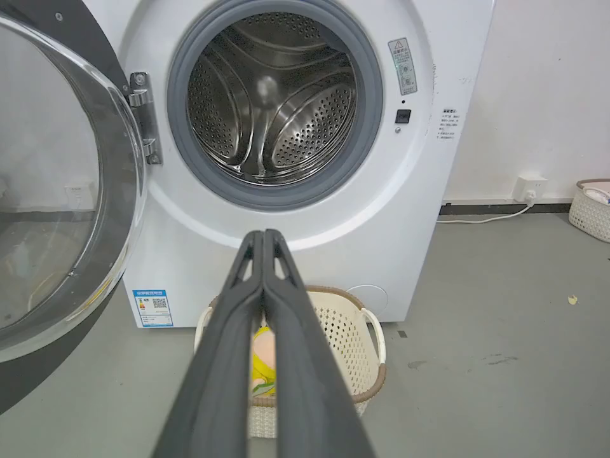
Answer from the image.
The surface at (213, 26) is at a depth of 41.3 centimeters.
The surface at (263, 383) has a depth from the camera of 49.9 centimeters.
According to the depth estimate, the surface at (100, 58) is 33.4 centimeters from the camera.
